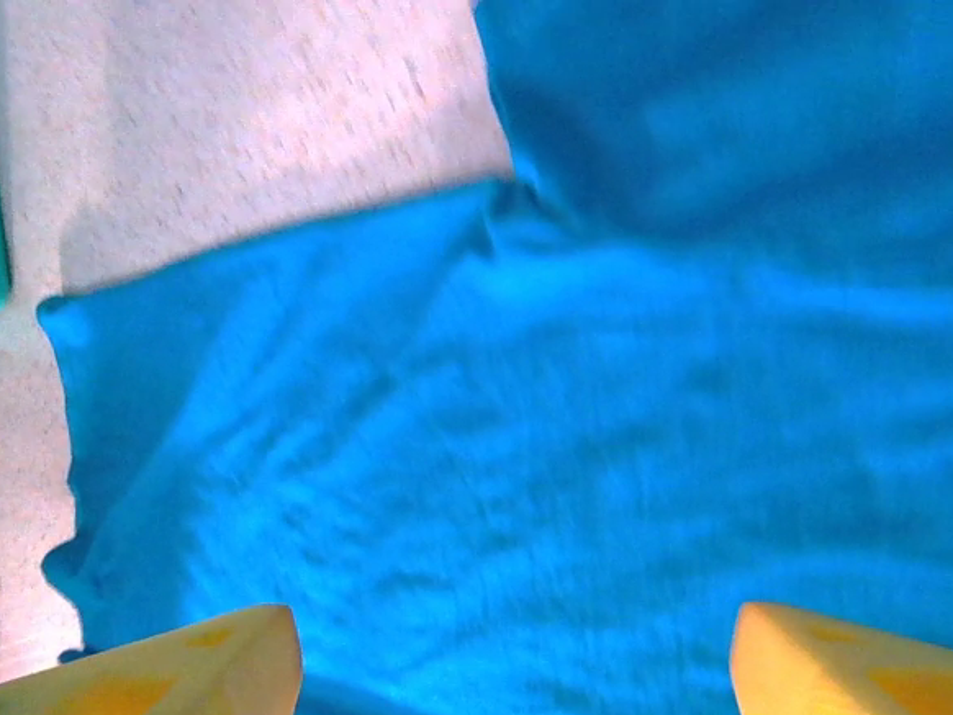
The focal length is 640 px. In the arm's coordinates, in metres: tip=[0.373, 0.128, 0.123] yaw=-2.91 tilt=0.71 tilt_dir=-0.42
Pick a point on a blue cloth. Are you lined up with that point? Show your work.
Blue cloth: at (511, 429)
Going straight down, the gripper lands at: (728, 500)
Error right in the picture ~ -0.074 m
Error up in the picture ~ 0.016 m
Picture right, in the arm's axes = (cos(yaw), sin(yaw)) = (cos(-2.91), sin(-2.91)) = (-0.973, -0.230)
Picture up, in the arm's axes = (-sin(yaw), cos(yaw)) = (0.230, -0.973)
Move = error right * picture right + error up * picture up = -0.074 * (-0.973, -0.230) + 0.016 * (0.230, -0.973) = (0.076, 0.001) m
Target = tip + move = (0.373, 0.128) + (0.076, 0.001) = (0.449, 0.129) m
Length of the move = sqrt(0.076**2 + 0.001**2) = 0.076 m
Lined up (within 0.02 m)? 0.076 >= 0.02, so no
